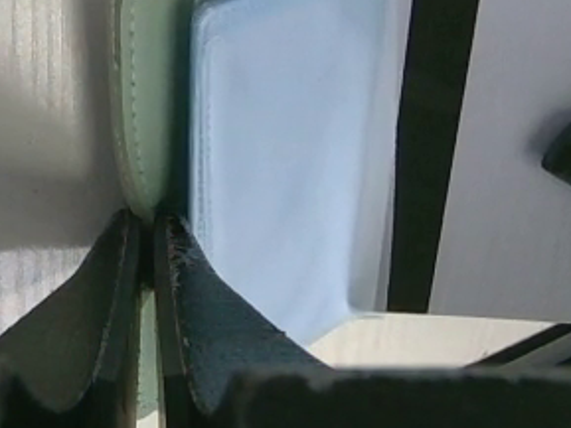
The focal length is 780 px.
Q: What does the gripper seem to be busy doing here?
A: It seems to be gripping or handling a flat green item with a stitched-looking edge.
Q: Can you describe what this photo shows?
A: A close-up of dark gripper fingers closed around a flat green item, with a pale blue rounded item beside it and a black strip and greyish panel to the right.
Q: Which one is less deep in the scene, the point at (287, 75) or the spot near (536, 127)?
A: That's the point at (287, 75).
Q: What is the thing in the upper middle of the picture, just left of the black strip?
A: a pale blue, rounded-corner flat item
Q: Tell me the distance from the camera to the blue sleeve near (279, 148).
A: Roughly 0.150m from the viewpoint.
